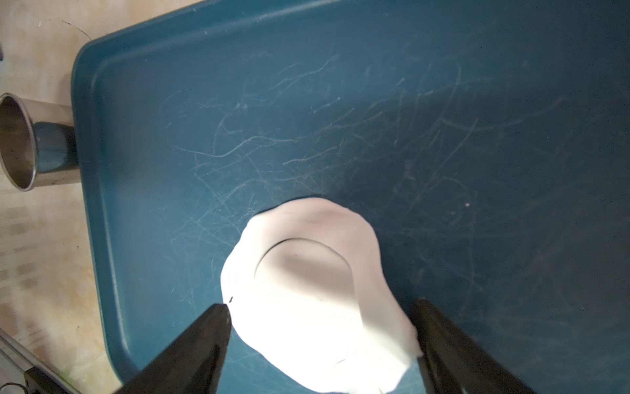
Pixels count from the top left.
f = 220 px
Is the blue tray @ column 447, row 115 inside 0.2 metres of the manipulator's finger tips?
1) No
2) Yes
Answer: 2
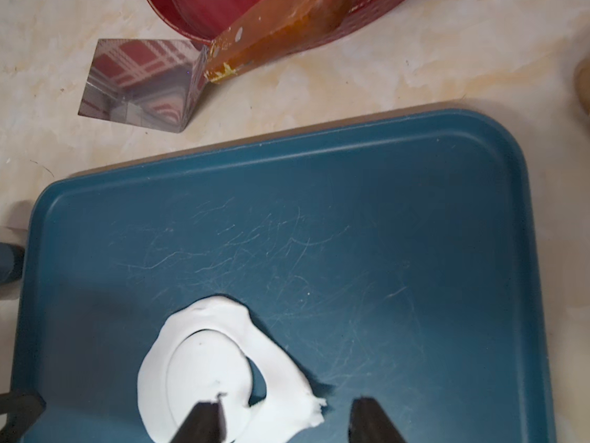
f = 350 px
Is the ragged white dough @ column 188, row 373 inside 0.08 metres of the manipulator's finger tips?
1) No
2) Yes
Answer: 1
